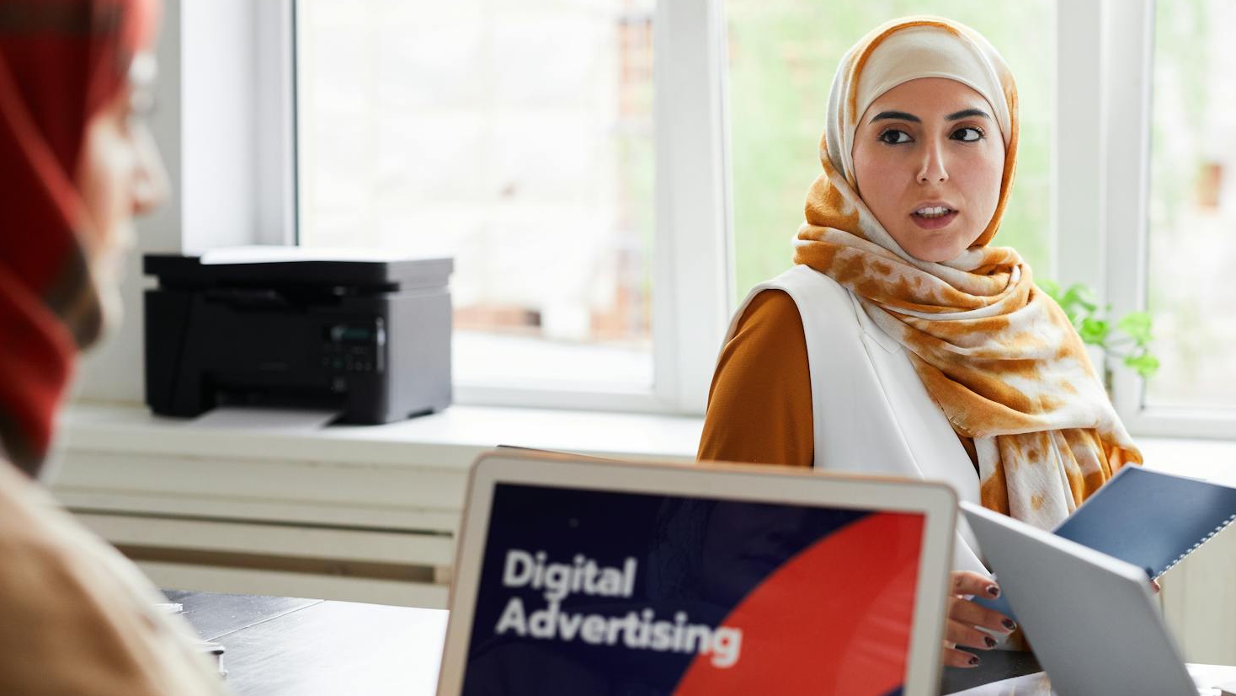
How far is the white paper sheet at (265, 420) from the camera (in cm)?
294.5
